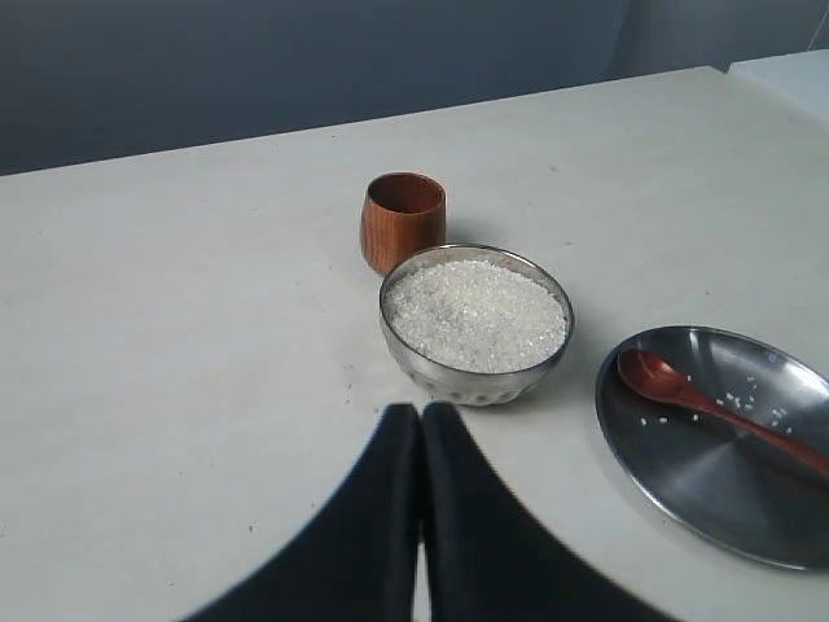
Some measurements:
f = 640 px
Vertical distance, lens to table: 36.8 cm
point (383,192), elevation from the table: 6.5 cm
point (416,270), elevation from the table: 5.5 cm
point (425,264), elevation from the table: 5.6 cm
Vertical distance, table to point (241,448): 0.0 cm
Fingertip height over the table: 26.7 cm
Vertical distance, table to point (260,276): 0.0 cm
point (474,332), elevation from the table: 5.3 cm
